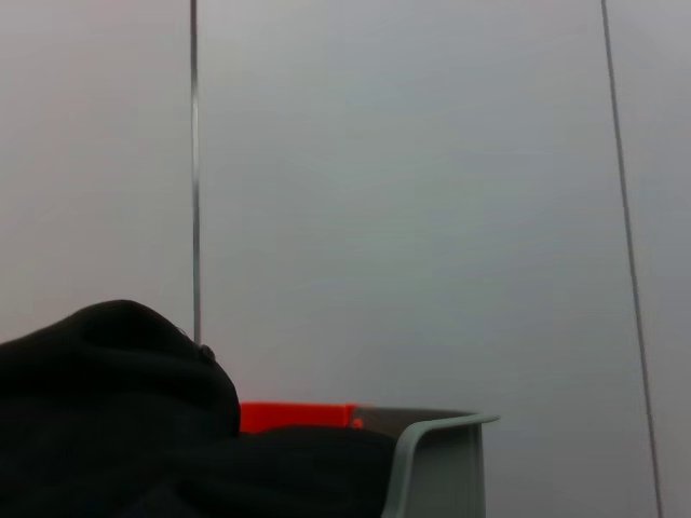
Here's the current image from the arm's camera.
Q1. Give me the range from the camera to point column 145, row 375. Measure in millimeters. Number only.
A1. 253

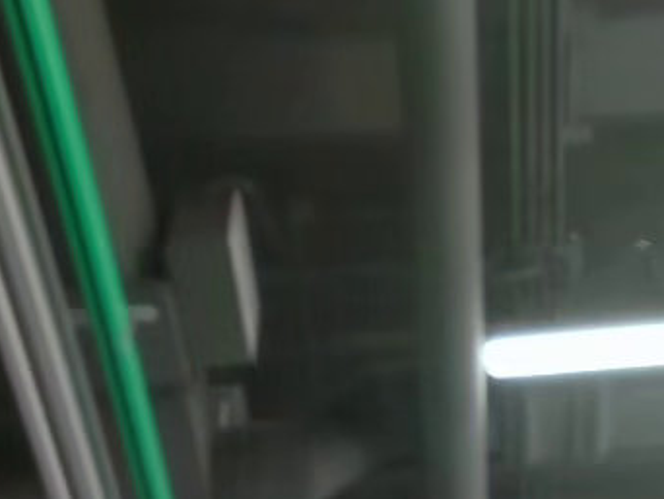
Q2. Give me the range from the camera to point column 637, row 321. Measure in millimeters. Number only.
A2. 2810

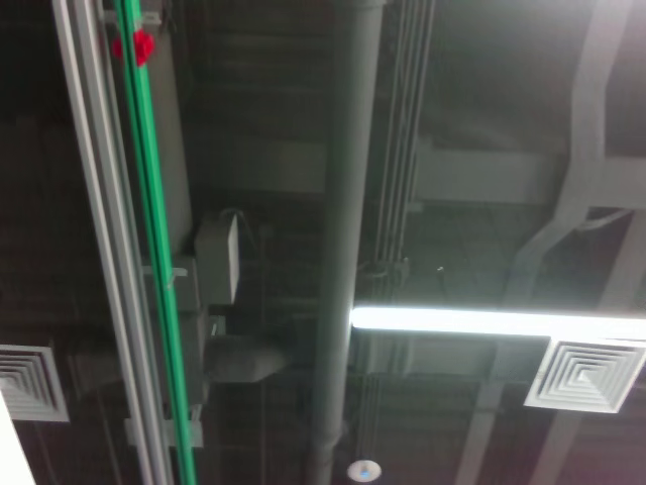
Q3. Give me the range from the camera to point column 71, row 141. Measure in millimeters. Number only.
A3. 2472

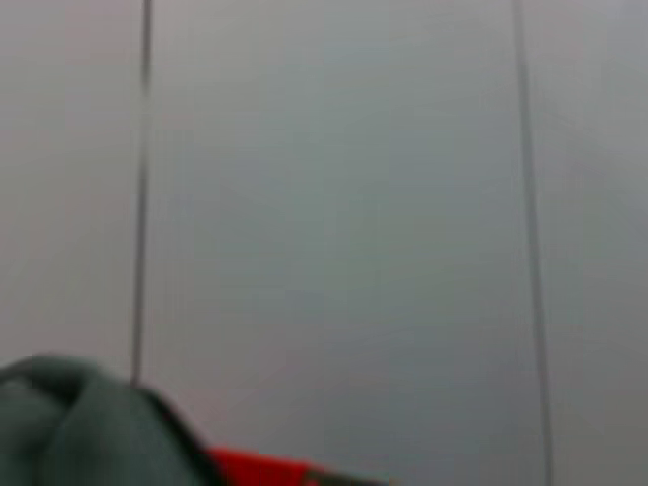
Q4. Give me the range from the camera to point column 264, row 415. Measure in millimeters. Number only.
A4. 434

